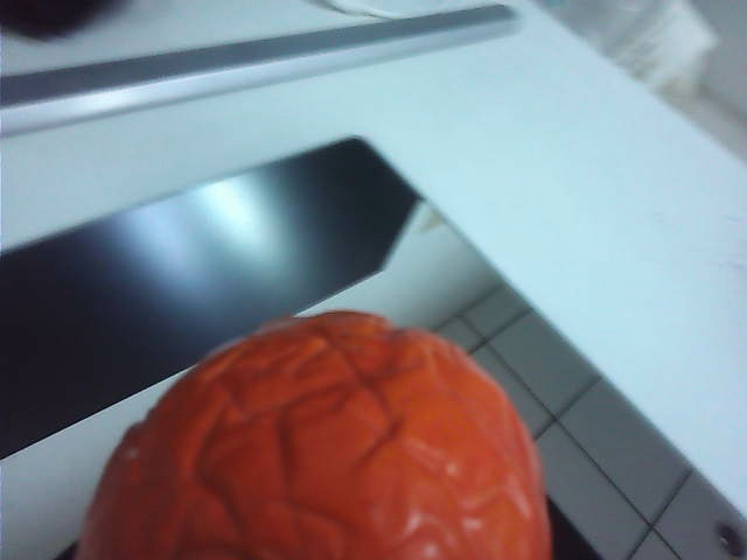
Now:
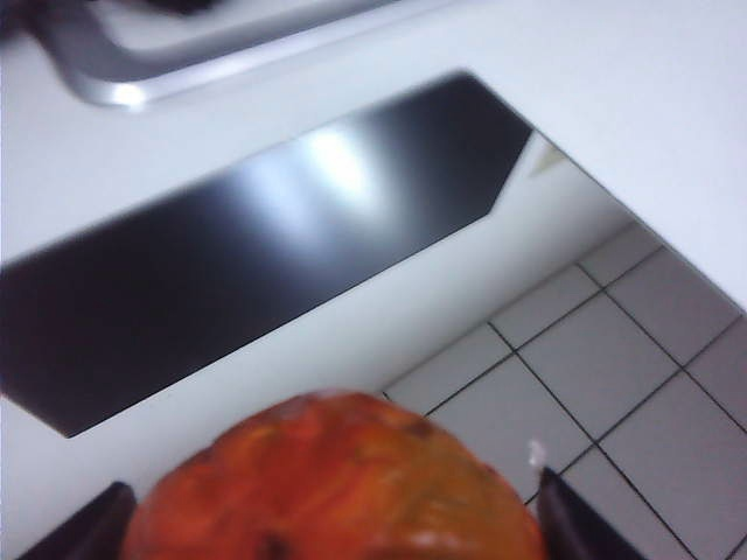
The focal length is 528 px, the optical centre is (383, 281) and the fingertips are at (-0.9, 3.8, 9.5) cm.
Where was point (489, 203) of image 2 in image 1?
[379, 258]
